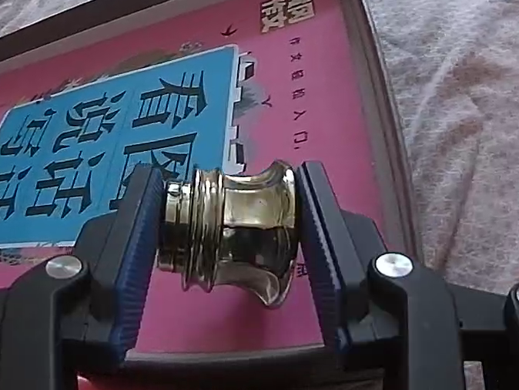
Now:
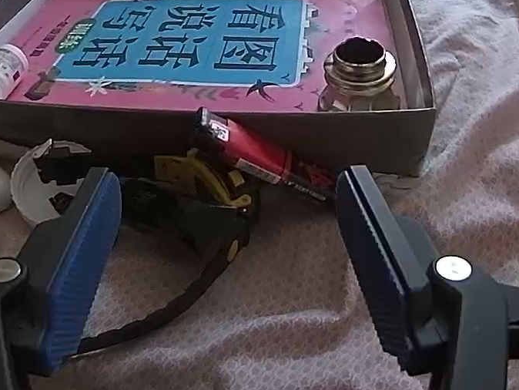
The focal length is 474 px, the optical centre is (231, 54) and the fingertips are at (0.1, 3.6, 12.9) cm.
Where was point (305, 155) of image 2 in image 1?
out of view
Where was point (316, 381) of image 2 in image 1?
out of view
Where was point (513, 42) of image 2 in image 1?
out of view
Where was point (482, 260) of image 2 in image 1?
out of view
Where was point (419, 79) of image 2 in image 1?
[392, 190]
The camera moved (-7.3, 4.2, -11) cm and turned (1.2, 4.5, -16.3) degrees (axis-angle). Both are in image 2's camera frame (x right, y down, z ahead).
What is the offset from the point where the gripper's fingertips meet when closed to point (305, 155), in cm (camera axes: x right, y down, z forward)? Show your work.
In image 1: out of view, so can't triangulate
Depth by eye ≈ 21.4 cm
Right of the camera ≈ 3.4 cm
Down from the camera ≈ 4.7 cm
From the fingertips = (right, down, depth) − fingertips = (3.4, 4.7, 21.4) − (0.1, 3.6, 12.9) = (3.3, 1.1, 8.5) cm
Is that point where the fingertips would close? no
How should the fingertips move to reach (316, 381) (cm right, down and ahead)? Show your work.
In image 1: out of view, so can't triangulate
Depth by eye ≈ 13.2 cm
Right of the camera ≈ 2.9 cm
Down from the camera ≈ 11.2 cm
From the fingertips = (right, down, depth) − fingertips = (2.9, 11.2, 13.2) − (0.1, 3.6, 12.9) = (2.8, 7.6, 0.3) cm
Is that point where the fingertips would close? no
